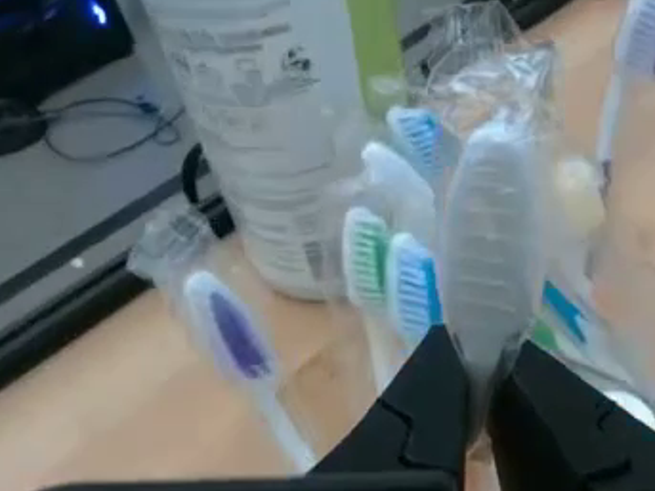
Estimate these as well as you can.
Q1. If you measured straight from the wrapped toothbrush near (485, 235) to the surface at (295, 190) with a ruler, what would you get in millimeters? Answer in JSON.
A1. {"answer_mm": 210}

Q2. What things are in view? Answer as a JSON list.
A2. ["toothbrushes", "clear plastic wrappers", "white container with a green stripe", "black gripper", "black cable", "tabletop"]

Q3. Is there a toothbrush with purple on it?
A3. Yes, the toothbrush on the left has purple on its head.

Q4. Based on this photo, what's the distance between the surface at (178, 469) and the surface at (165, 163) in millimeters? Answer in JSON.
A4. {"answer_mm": 1656}

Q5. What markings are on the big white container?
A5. Small printed text and a green stripe

